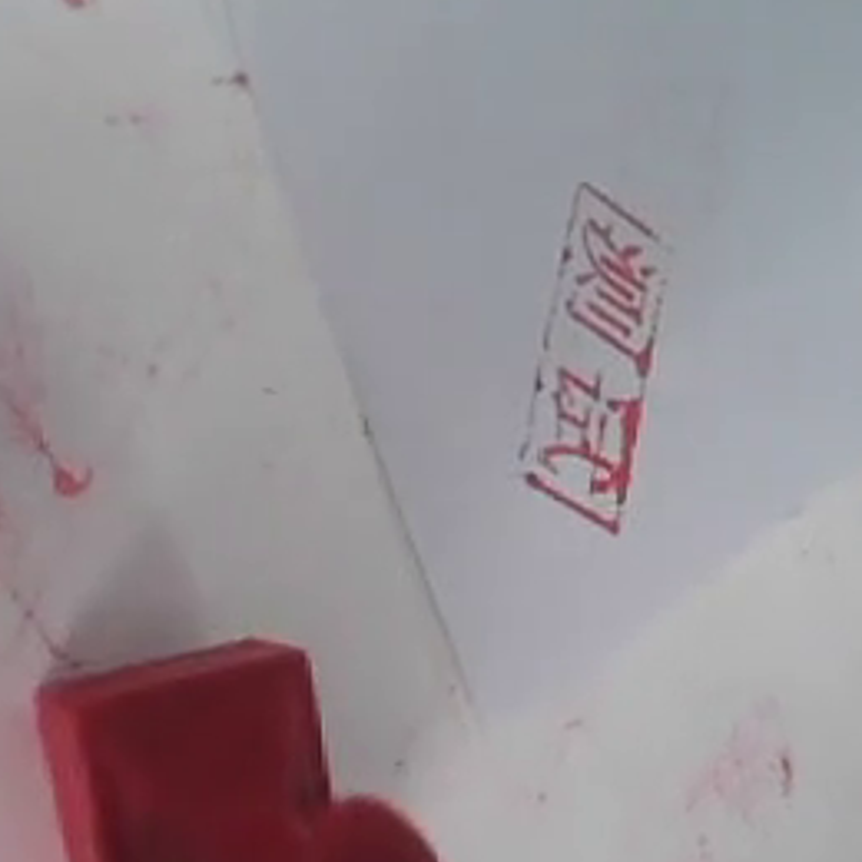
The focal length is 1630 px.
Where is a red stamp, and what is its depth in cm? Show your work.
Position in the image: (575, 452)
Endpoints: (568, 506), (628, 214)
Apparent size = √((628 − 568)² + (506 − 214)²) = 298 px
Real size ≈ 3.9 cm
Distance = focal length × real size / apparent size = 1630 × 3.9 / 298 = 21.3 cm
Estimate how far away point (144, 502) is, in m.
0.16
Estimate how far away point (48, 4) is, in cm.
15.3
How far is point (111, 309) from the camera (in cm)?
15.7
